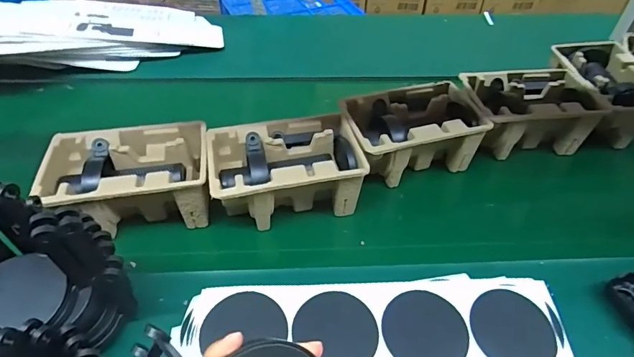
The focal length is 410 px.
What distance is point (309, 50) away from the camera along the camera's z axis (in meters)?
1.12

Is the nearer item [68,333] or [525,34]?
[68,333]

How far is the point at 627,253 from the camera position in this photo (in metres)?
0.59

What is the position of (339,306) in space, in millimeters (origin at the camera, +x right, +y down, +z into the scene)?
(27, 150, 477)

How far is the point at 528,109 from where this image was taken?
704 mm

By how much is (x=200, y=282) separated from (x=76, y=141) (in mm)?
293

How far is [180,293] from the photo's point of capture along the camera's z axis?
549mm

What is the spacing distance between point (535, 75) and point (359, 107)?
0.38 meters

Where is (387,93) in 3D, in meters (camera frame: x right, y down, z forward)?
(0.125, -0.152, 0.725)

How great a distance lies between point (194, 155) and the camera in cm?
65.2

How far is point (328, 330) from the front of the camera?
459mm

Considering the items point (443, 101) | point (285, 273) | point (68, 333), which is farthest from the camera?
point (443, 101)

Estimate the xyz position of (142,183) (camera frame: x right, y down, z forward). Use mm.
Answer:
(-237, 6, 553)

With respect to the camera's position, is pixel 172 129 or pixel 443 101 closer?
pixel 172 129

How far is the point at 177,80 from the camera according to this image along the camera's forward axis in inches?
39.66

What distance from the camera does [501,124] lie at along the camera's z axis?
699 mm

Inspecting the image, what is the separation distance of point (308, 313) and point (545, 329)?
0.894ft

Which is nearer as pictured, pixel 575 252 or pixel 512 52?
pixel 575 252

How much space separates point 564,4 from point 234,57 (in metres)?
1.82

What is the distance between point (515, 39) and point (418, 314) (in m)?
0.95

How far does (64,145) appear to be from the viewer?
0.62 m

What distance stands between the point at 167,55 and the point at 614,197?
1.02m

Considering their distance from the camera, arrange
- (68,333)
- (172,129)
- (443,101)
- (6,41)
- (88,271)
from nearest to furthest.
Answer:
(68,333) → (88,271) → (172,129) → (443,101) → (6,41)
